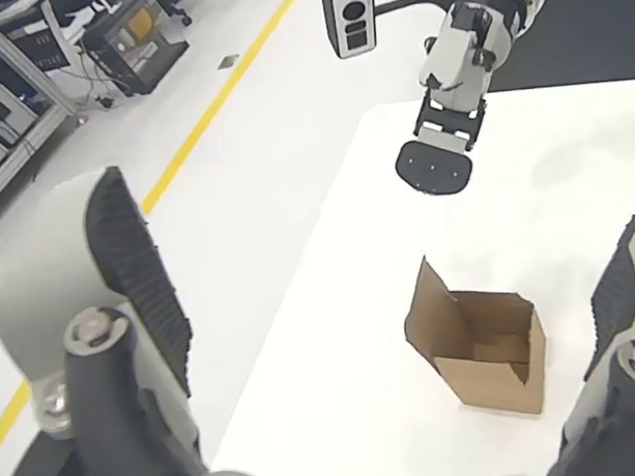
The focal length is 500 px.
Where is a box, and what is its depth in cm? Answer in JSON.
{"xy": [485, 343], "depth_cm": 55.3}
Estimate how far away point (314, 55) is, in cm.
253.3
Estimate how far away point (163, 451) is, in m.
0.069
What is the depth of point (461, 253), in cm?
64.4
